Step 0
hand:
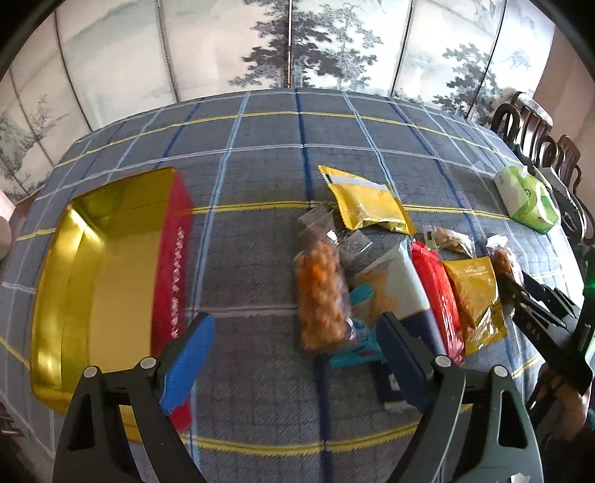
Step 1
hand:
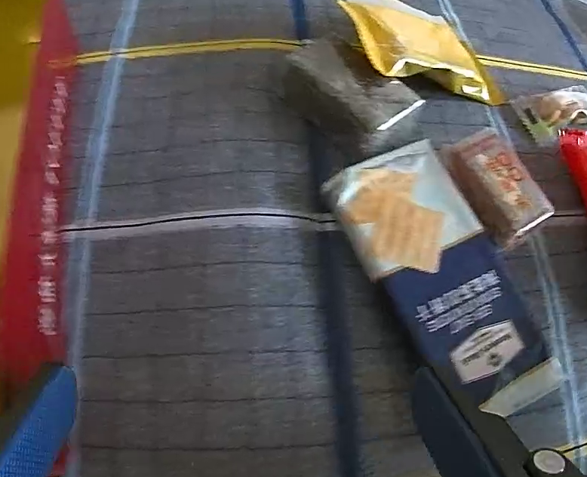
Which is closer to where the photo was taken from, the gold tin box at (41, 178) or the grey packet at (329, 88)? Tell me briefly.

The gold tin box is closer to the camera.

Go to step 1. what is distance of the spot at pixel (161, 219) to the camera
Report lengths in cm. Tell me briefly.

Close to 18.6 centimetres.

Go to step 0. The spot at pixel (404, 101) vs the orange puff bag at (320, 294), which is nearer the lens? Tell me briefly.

The orange puff bag at (320, 294) is closer to the camera.

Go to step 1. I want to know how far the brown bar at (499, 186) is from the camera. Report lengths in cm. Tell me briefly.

Somewhere near 18.4 centimetres.

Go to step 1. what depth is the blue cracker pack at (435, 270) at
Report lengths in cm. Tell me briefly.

Maybe 17.1 centimetres.

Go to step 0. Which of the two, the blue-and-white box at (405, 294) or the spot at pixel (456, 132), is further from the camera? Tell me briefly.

The spot at pixel (456, 132) sits farther back.

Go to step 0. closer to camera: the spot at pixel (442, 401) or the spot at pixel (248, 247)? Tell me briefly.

That would be the spot at pixel (442, 401).

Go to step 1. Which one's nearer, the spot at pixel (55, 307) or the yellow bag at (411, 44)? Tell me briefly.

Looks like the spot at pixel (55, 307).

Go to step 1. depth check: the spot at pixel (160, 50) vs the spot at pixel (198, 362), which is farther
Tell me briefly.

The spot at pixel (160, 50), it's more distant.

